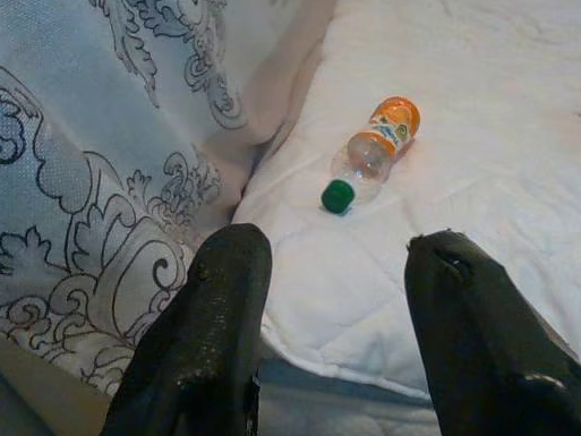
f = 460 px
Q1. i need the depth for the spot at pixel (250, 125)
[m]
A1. 0.537 metres

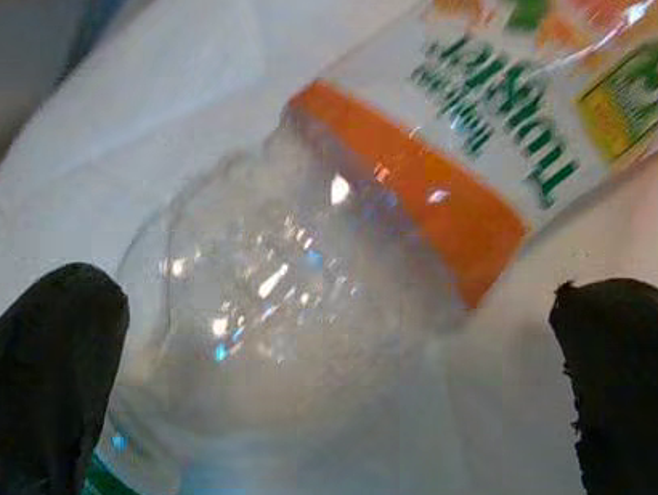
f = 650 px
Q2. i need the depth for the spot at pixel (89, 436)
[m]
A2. 0.082 metres

